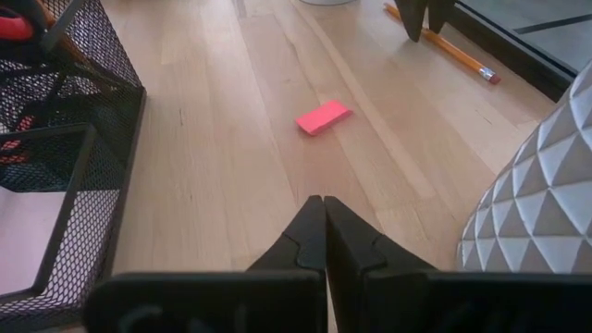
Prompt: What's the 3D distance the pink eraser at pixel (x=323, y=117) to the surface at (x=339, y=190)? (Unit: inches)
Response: ~2.8 inches

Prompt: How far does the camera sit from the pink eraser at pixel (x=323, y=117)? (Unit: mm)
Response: ~249 millimetres

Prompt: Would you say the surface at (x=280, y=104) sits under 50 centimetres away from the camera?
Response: Yep

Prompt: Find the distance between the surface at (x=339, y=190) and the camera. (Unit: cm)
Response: ~20.8 centimetres

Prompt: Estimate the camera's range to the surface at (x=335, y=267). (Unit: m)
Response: ~0.086 metres

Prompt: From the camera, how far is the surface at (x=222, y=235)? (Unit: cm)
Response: ~18.9 centimetres

